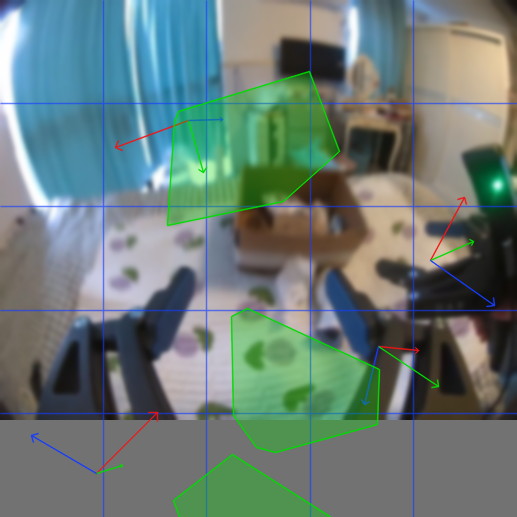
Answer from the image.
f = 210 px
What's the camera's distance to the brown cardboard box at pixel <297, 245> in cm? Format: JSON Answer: {"result_cm": 30.7}
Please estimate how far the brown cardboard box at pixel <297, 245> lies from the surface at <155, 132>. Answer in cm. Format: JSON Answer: {"result_cm": 219.4}
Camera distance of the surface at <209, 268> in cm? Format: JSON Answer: {"result_cm": 36.4}
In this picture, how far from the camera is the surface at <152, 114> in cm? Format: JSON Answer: {"result_cm": 183.8}
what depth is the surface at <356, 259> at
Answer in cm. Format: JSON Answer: {"result_cm": 39.0}
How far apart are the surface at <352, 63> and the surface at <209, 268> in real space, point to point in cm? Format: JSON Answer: {"result_cm": 237.7}
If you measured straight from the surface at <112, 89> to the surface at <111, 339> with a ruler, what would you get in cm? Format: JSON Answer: {"result_cm": 194.5}
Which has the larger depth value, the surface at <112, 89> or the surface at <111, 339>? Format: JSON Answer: {"result": "surface at <112, 89>"}
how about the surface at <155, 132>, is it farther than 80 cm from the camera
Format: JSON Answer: {"result": true}
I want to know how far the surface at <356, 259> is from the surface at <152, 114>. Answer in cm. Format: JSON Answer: {"result_cm": 223.1}
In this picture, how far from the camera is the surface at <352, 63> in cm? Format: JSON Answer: {"result_cm": 166.8}
